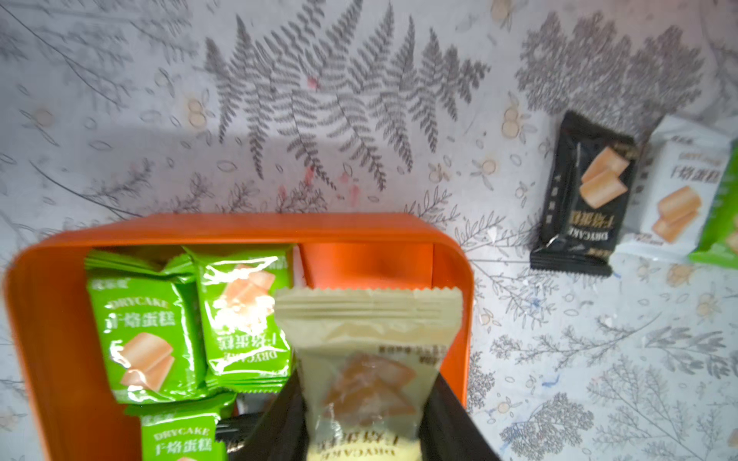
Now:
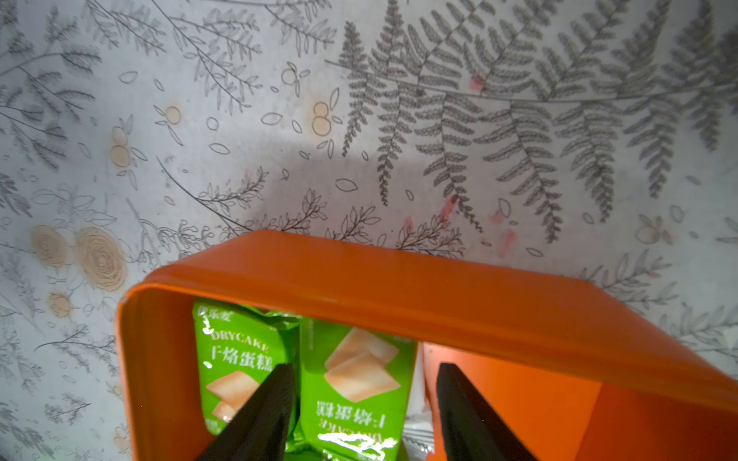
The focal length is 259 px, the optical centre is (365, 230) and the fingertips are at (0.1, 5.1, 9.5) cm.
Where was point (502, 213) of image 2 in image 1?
[347, 174]
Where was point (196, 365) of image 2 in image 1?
[97, 340]
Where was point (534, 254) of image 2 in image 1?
[373, 200]
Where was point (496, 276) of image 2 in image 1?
[350, 218]
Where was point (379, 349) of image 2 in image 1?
[260, 279]
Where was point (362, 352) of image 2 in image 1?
[247, 285]
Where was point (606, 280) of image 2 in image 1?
[420, 211]
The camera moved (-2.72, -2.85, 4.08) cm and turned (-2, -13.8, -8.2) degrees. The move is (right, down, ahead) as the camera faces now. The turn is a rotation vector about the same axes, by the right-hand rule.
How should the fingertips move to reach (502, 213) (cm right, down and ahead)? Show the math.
In image 1: (347, 174)
Lens distortion: small
Without the rotation = (347, 174) rotated by (2, 13.8, 8.2) degrees = (419, 166)
Parallax in x = 419 - 502 = -83 px
Pixels from centre = 419 - 365 = 54 px
Depth = (focal length × move right - pixels from centre × move ahead) / parallax = (259 × (-2.72) - 54 × 4.08) / (-83) = (-704.48 - 220.32) / (-83) = -924.8 / (-83) = 11.1 cm
Right of the camera = (x - centre x) × depth / focal length = (502 - 365) × 11.1 / 259 = 5.9 cm
Down from the camera = (y - centre y) × depth / focal length = (213 - 230) × 11.1 / 259 = -0.7 cm
Offset = (right, down, depth) - fingertips = (5.9, -0.7, 11.1) - (0.1, 5.1, 9.5) = (5.8, -5.8, 1.6) cm
Between the fingers? no
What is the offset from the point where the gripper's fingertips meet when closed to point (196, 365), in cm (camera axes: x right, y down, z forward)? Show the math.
In image 1: (97, 340)
Lens distortion: small
Without the rotation = (97, 340) rotated by (2, 13.8, 8.2) degrees = (195, 283)
Parallax in y = 283 - 365 = -82 px
Pixels from centre = 283 - 230 = 53 px
Depth = (focal length × move down - pixels from centre × move ahead) / parallax = (259 × (-2.85) - 53 × 4.08) / (-82) = (-738.15 - 216.24) / (-82) = -954.39 / (-82) = 11.6 cm
Right of the camera ≈ -7.6 cm
Down from the camera ≈ 5.7 cm
Offset = (right, down, depth) - fingertips = (-7.6, 5.7, 11.6) - (0.1, 5.1, 9.5) = (-7.7, 0.6, 2.1) cm
Between the fingers? no
